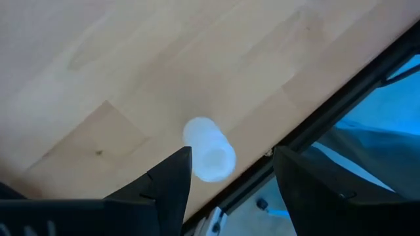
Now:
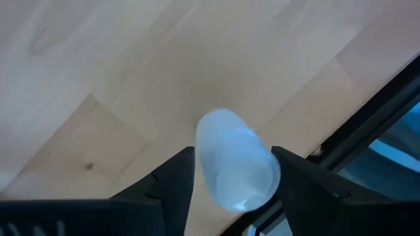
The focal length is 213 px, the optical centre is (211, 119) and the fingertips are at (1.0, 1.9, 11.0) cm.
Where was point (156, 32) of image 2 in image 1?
[162, 59]
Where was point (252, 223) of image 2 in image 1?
[219, 205]
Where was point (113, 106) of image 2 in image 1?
[123, 110]
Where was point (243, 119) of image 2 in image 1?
[217, 125]
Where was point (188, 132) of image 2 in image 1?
[177, 132]
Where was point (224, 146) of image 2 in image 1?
[201, 141]
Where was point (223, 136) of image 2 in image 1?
[201, 135]
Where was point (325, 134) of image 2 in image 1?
[274, 140]
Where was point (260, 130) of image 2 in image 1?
[228, 134]
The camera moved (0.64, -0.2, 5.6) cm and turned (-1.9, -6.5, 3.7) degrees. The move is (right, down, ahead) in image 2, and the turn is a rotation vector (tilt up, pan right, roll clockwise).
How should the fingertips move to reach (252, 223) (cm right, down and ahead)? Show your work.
Match in image 1: (219, 205)
Lens distortion: small
Corrected for the turn = (219, 205) rotated by (1.9, 6.5, -3.7) degrees = (248, 196)
Parallax in y = 196 − 223 = -27 px
Pixels from centre = 196 − 119 = 77 px
Depth = (focal length × move down − pixels from centre × move ahead) ÷ parallax = (213 × (-0.2) − 77 × 5.6) ÷ (-27) = (-42.6 − 431.2) ÷ (-27) = -473.8 ÷ (-27) = 17.5 cm
Right of the camera = (x − centre x) × depth ÷ focal length = (252 − 211) × 17.5 ÷ 213 = 3.4 cm
Down from the camera = (y − centre y) × depth ÷ focal length = (223 − 119) × 17.5 ÷ 213 = 8.5 cm
Offset = (right, down, depth) − fingertips = (3.4, 8.5, 17.5) − (1.0, 1.9, 11.0) = (2.4, 6.6, 6.5) cm
Would the fingertips close on that exact spot? no
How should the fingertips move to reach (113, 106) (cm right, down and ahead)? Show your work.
Match in image 1: (123, 110)
Lens distortion: small
Corrected for the turn = (123, 110) rotated by (1.9, 6.5, -3.7) degrees = (149, 108)
Parallax in x = 149 − 113 = 36 px
Pixels from centre = 149 − 211 = -62 px
Depth = (focal length × move right − pixels from centre × move ahead) ÷ parallax = (213 × 0.64 − (-62) × 5.6) ÷ 36 = (136.32 − (-347.2)) ÷ 36 = 483.52 ÷ 36 = 13.4 cm
Right of the camera = (x − centre x) × depth ÷ focal length = (113 − 211) × 13.4 ÷ 213 = -6.2 cm
Down from the camera = (y − centre y) × depth ÷ focal length = (106 − 119) × 13.4 ÷ 213 = -0.8 cm
Offset = (right, down, depth) − fingertips = (-6.2, -0.8, 13.4) − (1.0, 1.9, 11.0) = (-7.2, -2.7, 2.4) cm
Would the fingertips close on that exact spot? no
